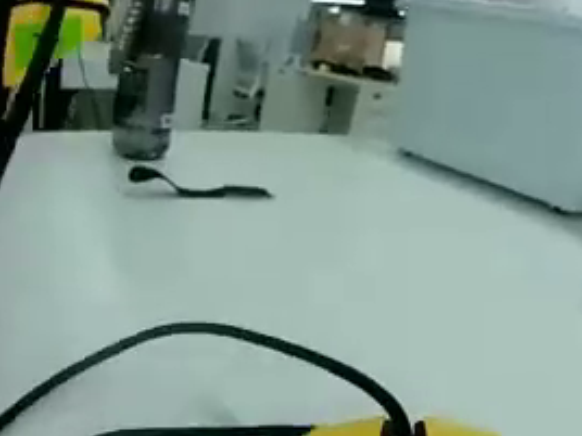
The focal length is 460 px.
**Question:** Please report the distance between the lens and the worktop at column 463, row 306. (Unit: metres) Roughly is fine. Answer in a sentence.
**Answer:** The worktop at column 463, row 306 sits 0.29 metres from the camera.

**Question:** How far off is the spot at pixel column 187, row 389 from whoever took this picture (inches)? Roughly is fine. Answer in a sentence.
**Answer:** From the viewpoint of this photo, the spot at pixel column 187, row 389 is 8 inches away.

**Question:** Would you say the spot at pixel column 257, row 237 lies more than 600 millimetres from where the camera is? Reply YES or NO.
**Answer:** NO.

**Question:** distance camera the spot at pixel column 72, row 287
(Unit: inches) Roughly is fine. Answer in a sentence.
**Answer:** The spot at pixel column 72, row 287 is at a depth of 10 inches.

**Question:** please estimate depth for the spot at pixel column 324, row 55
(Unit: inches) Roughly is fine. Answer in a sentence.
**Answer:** The estimated depth of the spot at pixel column 324, row 55 from the camera is 159 inches.

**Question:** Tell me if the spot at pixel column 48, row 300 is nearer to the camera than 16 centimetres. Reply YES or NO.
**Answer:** NO.

